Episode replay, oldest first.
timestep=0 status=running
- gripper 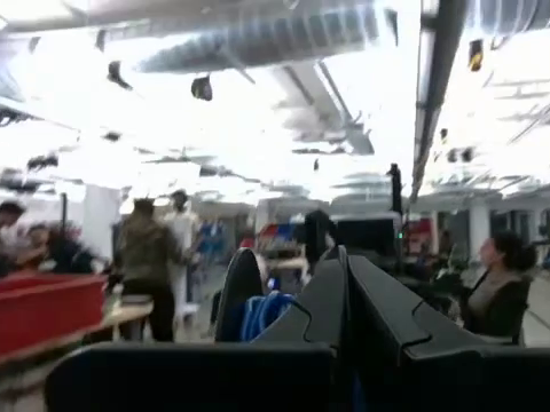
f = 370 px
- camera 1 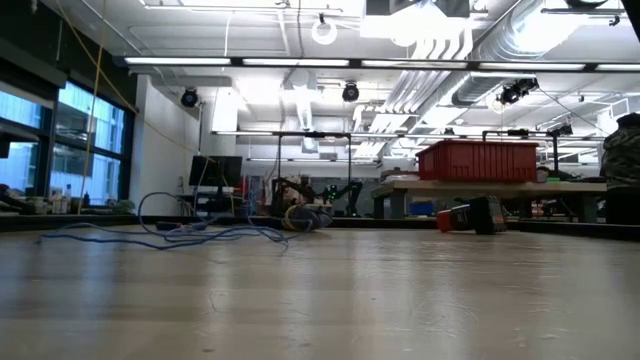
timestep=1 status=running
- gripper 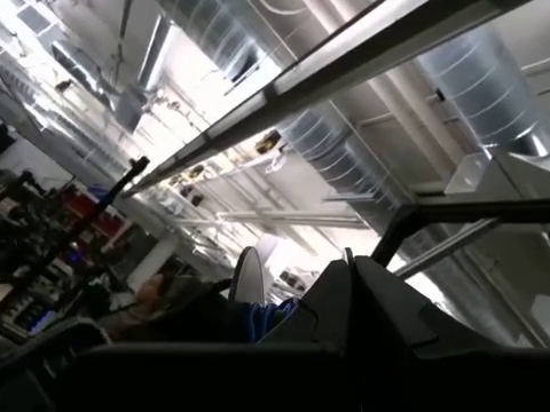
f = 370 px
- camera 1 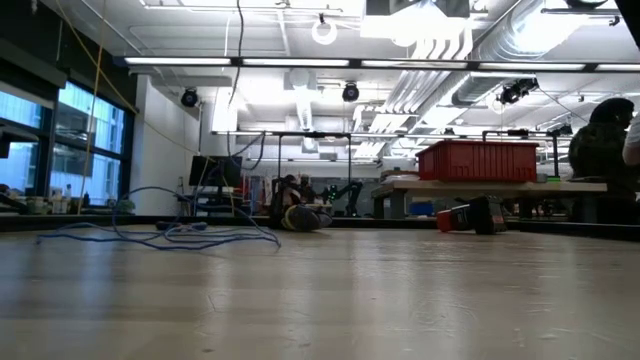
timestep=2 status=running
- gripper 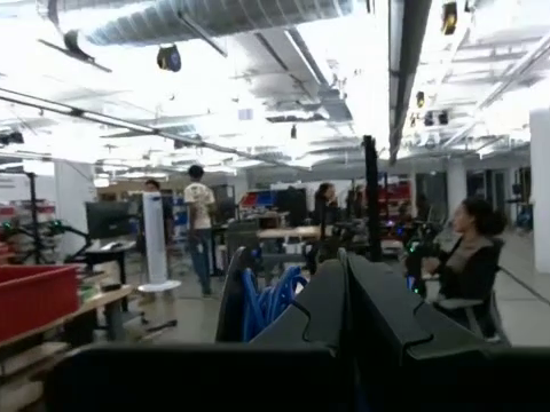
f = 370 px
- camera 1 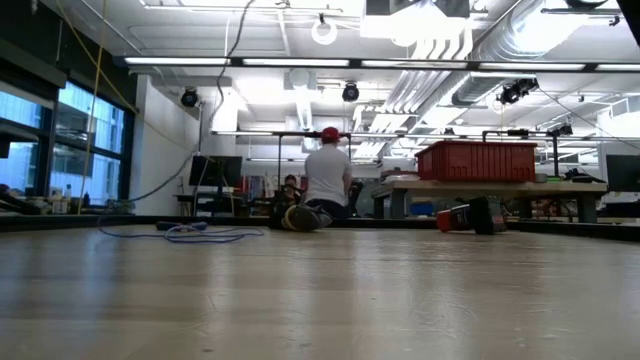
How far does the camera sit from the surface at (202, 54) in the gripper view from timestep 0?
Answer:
279cm
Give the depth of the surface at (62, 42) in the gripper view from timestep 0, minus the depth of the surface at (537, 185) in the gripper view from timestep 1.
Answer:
156cm
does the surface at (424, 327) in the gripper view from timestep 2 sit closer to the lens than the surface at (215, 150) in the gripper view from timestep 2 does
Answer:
Yes
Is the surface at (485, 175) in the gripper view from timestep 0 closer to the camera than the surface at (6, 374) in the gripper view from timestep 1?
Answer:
No
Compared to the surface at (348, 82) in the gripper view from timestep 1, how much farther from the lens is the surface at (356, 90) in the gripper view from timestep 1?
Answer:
111cm
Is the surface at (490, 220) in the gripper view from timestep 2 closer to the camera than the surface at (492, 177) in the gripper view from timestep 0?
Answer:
Yes
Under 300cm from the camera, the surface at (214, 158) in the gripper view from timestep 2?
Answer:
No
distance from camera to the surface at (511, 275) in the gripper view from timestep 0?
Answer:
204cm
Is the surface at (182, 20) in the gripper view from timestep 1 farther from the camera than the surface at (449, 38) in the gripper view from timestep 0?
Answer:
Yes
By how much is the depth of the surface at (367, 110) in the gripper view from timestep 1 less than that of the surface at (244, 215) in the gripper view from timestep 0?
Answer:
321cm
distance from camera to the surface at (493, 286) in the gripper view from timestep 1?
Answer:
262cm
